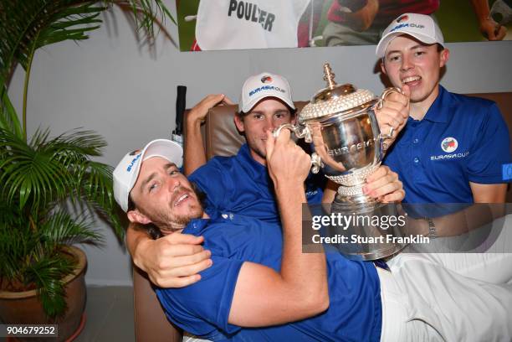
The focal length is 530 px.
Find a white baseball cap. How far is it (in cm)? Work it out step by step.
Position in the image: (134, 166)
Edge pixels: (114, 189), (173, 142)
Apparent size = √((173 - 114)² + (189 - 142)²) = 75 px
Real size ≈ 19.1 cm
Depth = focal length · real size / apparent size = 530 · 19.1 / 75 = 135.0 cm
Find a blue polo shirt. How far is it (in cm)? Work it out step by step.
Position in the image: (245, 186)
Edge pixels: (188, 178), (320, 199)
Apparent size = √((320 - 188)² + (199 - 178)²) = 134 px
Real size ≈ 39.5 cm
Depth = focal length · real size / apparent size = 530 · 39.5 / 134 = 156.2 cm
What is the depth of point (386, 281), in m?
1.218
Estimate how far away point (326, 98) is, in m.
1.065
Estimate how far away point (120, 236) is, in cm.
196.5
